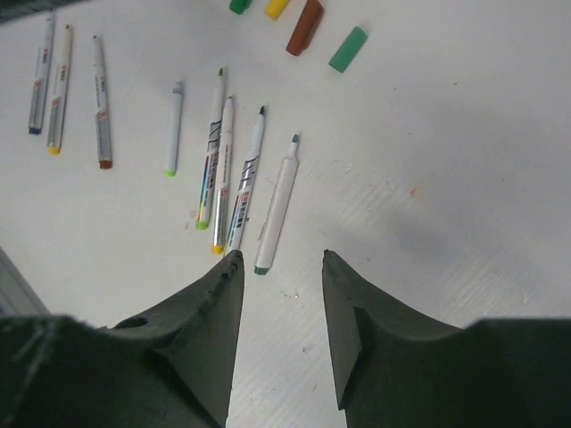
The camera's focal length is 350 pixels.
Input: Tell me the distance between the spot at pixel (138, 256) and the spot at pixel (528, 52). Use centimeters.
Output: That's roughly 34.1 centimeters.
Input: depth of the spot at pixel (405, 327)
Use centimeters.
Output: 6.9 centimeters.
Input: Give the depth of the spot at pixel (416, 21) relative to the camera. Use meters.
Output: The depth is 0.237 meters.
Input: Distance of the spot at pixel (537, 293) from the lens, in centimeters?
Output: Approximately 21.4 centimeters.
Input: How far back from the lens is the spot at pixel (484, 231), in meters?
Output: The camera is 0.224 meters from the spot at pixel (484, 231).
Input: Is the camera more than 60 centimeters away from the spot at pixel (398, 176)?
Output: No
